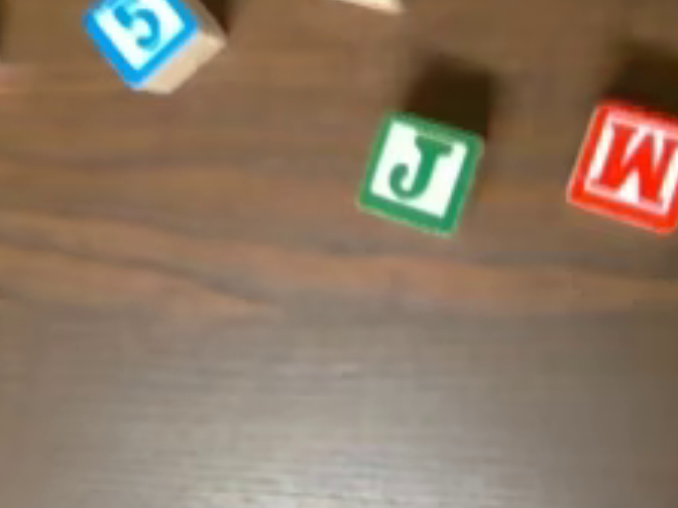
Suppose the robot is aiming for the blue-topped cube near (x=155, y=31) but is positioned above the green picture cube near (x=422, y=164) by mistake. To fix this, should it move right or left?
(A) right
(B) left
=> (B)
With pixel rows counted downward from the top edge, which has the smaller row number, the green picture cube near (x=422, y=164) or the blue-topped cube near (x=155, y=31)?
(A) the green picture cube
(B) the blue-topped cube
=> (B)
If the photo were a map with north at the top, would the green picture cube near (x=422, y=164) be south of the blue-topped cube near (x=155, y=31)?
(A) no
(B) yes
=> (B)
Suppose a light puff of air blows the blue-topped cube near (x=155, y=31) slightly toward the camera's left. Do the blue-topped cube near (x=155, y=31) and the green picture cube near (x=422, y=164) end up further apart or closer together?
(A) closer together
(B) further apart
=> (B)
